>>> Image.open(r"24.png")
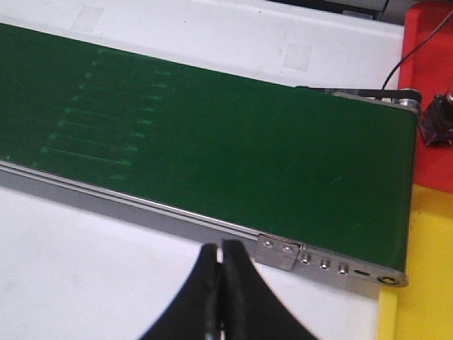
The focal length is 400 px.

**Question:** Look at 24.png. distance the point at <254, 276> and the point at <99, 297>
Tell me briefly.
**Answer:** About 30.6 centimetres, straight-line.

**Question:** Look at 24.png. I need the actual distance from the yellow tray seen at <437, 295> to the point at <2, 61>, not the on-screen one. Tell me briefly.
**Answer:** It comes to 46.3 centimetres.

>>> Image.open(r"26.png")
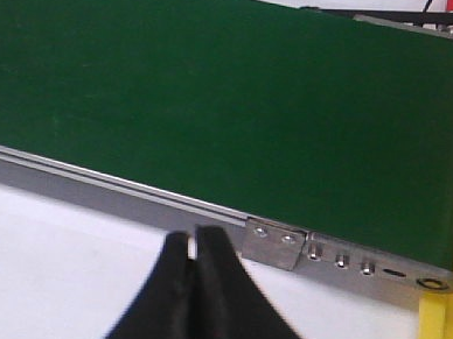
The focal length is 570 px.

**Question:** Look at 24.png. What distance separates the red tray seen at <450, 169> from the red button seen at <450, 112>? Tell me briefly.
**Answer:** 6.2 centimetres or so.

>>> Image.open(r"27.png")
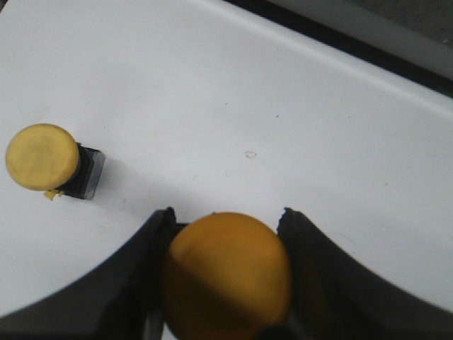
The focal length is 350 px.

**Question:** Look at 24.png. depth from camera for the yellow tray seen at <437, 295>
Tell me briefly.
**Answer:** It's about 35.8 centimetres away.

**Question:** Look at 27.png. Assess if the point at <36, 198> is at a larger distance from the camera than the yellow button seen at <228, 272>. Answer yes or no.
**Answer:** Yes

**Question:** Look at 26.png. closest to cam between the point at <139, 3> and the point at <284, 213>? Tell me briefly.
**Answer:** The point at <284, 213> is the nearer one.

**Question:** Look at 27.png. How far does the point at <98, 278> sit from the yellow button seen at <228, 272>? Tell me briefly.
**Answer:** roughly 3.7 centimetres

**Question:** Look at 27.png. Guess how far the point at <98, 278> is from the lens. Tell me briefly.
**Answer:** It's roughly 7.9 centimetres from the lens.

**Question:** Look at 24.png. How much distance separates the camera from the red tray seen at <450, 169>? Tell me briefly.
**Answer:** Its depth is about 41.6 centimetres.

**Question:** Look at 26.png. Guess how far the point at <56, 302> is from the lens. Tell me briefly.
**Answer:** That's 36.4 centimetres.

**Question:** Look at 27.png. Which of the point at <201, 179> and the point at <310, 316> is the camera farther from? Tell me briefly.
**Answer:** It would be the point at <201, 179>.

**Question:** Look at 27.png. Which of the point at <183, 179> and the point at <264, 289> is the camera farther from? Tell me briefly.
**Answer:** That would be the point at <183, 179>.

